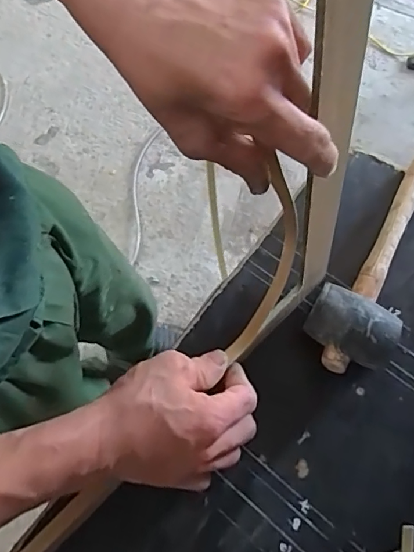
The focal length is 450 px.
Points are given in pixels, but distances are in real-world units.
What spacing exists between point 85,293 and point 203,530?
0.349 meters

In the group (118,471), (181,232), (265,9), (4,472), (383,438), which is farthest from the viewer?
(181,232)

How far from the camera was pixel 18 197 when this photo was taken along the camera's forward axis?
1.247 ft

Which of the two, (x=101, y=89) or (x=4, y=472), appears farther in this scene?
(x=101, y=89)

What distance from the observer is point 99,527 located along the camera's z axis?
0.444 meters

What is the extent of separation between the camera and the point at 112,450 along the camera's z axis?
0.362 m

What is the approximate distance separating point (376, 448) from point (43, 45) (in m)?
1.930

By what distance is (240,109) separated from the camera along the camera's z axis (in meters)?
0.211

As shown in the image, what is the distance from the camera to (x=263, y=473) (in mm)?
453

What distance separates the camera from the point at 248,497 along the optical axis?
449 mm

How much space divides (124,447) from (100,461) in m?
0.019

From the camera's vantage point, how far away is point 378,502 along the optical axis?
0.442 m

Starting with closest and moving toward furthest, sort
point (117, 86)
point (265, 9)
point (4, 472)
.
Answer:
point (265, 9) → point (4, 472) → point (117, 86)

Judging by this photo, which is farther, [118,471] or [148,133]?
[148,133]

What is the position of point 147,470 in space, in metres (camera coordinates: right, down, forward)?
(-0.044, 0.141, 0.386)

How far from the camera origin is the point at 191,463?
1.290 feet

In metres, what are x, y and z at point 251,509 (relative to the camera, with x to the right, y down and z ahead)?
(0.040, 0.195, 0.446)

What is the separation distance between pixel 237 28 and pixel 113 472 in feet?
1.042

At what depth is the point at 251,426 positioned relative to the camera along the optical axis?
42.8cm

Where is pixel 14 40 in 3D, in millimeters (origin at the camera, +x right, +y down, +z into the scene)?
(-834, -1018, 1809)

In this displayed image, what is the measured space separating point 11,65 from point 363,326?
188.3 centimetres

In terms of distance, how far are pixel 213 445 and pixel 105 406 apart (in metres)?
0.091

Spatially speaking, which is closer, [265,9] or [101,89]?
[265,9]
